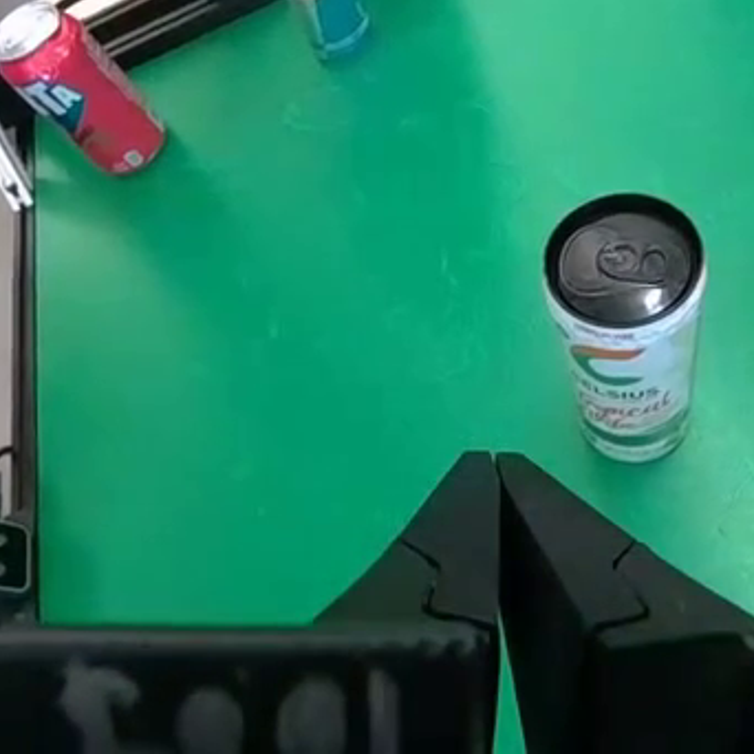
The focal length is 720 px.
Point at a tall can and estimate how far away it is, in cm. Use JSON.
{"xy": [627, 270], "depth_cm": 24.8}
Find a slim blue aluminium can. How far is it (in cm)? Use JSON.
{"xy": [334, 27], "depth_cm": 55.4}
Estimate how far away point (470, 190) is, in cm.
48.5
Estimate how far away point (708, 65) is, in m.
0.471
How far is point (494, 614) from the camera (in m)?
0.062
